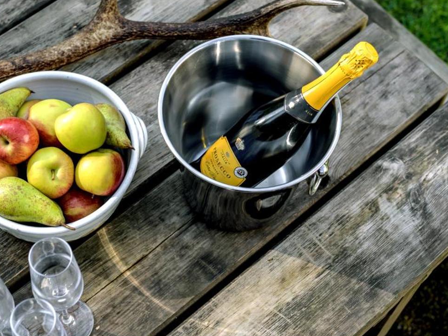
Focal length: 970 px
### Before the grasp: does the stainless steel ice bucket fit within a 50 centimeters grip aperture?
[a] Yes
[b] No
a

### I want to know how far the deer antler is from the camera.
[a] 123 centimeters
[b] 82 centimeters
a

### Report the point-to-point distance between the stainless steel ice bucket at pixel (220, 106) and the prosecco bottle at pixel (279, 125).
[a] 7 centimeters
[b] 16 centimeters
a

